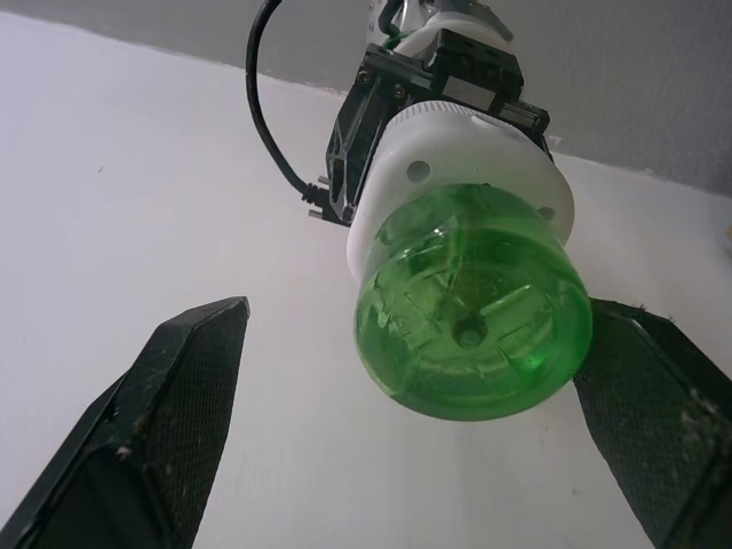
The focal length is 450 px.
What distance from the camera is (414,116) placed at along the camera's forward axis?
11.9 cm

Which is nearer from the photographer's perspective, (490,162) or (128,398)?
(128,398)

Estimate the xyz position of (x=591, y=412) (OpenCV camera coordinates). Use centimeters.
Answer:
(4.3, 2.6, 8.4)

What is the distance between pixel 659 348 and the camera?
7.0 cm

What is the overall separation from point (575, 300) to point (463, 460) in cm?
23.0

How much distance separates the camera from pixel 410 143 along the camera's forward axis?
0.107 m

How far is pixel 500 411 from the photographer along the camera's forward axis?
0.092 m

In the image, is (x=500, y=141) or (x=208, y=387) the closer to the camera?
(x=208, y=387)

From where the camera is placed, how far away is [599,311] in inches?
3.21

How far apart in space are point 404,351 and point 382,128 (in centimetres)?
9.3

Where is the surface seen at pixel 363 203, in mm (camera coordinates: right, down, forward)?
(-1, -18, 115)

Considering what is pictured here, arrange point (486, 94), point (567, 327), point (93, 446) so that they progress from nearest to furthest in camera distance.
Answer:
point (93, 446) < point (567, 327) < point (486, 94)

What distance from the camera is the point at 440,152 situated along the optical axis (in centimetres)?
10.7

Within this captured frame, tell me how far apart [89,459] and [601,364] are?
8.2cm

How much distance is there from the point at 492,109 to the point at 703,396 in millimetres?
127

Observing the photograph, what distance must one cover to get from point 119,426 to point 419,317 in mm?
54

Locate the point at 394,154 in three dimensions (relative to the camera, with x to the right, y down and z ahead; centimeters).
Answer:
(0.7, -2.8, 10.8)

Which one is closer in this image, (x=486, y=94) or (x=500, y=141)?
(x=500, y=141)

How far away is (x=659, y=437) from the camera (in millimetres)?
68

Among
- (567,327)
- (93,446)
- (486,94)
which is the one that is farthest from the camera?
(486,94)

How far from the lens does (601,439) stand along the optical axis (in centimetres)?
8.3

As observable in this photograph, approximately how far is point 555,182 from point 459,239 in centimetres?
4.6

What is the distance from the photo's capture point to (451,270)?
83 millimetres
